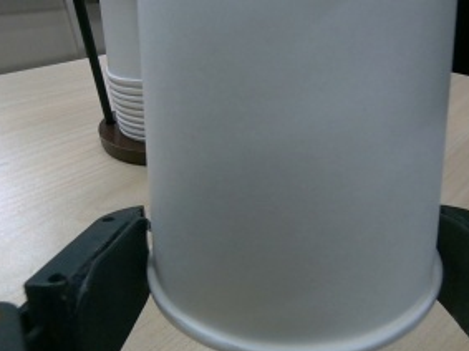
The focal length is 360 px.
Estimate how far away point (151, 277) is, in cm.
8.5
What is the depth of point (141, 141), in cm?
25.8
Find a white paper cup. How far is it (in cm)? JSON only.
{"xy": [297, 86], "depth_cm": 5.4}
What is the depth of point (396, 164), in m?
0.061
